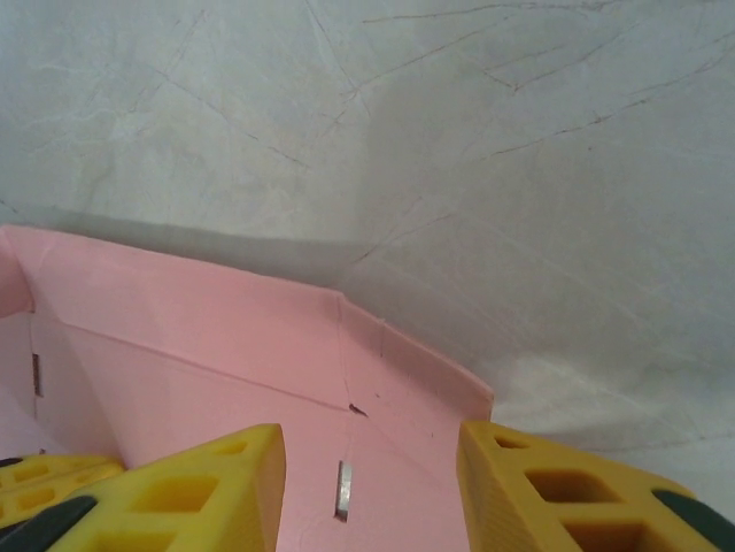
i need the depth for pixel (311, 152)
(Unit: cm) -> ~12.7 centimeters
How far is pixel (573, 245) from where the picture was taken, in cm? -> ~10.5 centimeters
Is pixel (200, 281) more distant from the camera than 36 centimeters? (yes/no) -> no
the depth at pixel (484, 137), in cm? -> ~10.9 centimeters
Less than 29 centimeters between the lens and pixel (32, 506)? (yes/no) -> yes
